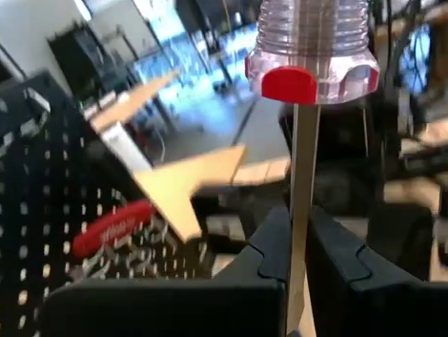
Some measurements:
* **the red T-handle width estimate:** 25 millimeters
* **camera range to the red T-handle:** 280 millimeters
